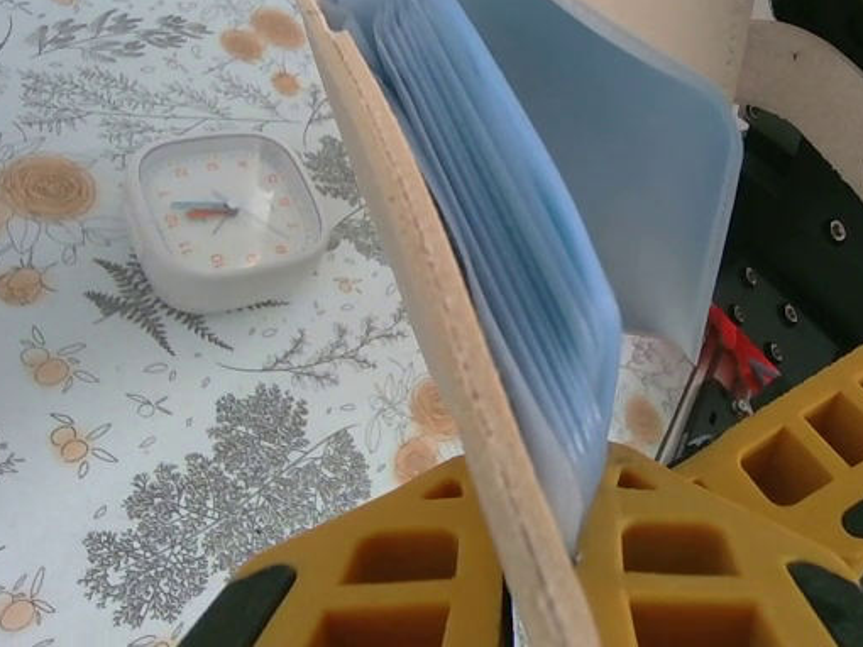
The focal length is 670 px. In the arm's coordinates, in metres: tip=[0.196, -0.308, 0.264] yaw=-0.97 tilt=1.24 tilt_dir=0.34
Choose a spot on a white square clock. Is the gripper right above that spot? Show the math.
White square clock: at (220, 217)
Going straight down, the gripper lands: below the picture
Error right in the picture ~ -0.040 m
Error up in the picture ~ 0.201 m
Picture right, in the arm's axes = (cos(yaw), sin(yaw)) = (cos(-0.97), sin(-0.97)) = (0.565, -0.825)
Picture up, in the arm's axes = (-sin(yaw), cos(yaw)) = (0.825, 0.565)
Move = error right * picture right + error up * picture up = -0.040 * (0.565, -0.825) + 0.201 * (0.825, 0.565) = (0.143, 0.147) m
New position = tip + move = (0.196, -0.308) + (0.143, 0.147) = (0.339, -0.161) m
Length of the move = sqrt(0.143**2 + 0.147**2) = 0.205 m
Lined up (within 0.02 m)? 0.205 >= 0.02, so no
